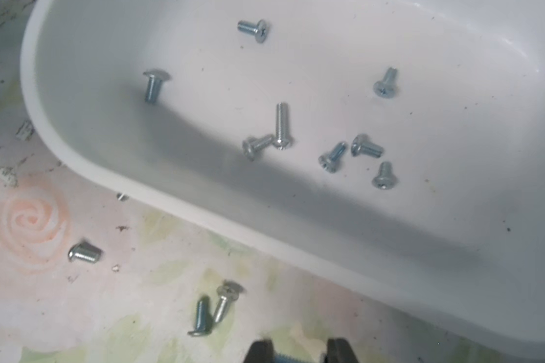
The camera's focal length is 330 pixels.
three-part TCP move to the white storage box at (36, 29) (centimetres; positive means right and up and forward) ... [-9.4, 7.5, 6.5]
